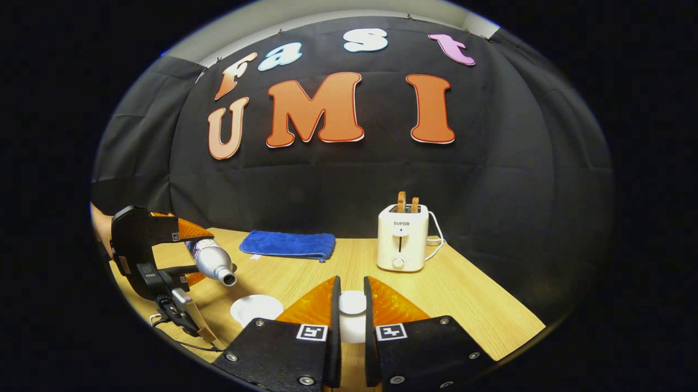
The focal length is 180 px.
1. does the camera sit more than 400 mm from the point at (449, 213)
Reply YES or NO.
YES
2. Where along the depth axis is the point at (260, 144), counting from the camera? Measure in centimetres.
The camera is 62.1 cm from the point at (260, 144).
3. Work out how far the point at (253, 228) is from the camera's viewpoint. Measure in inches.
It's 28.0 in away.
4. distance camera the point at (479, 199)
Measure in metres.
The depth is 0.524 m.
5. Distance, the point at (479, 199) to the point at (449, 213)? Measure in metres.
I get 0.138 m.
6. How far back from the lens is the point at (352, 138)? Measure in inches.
Looks like 22.5 in.
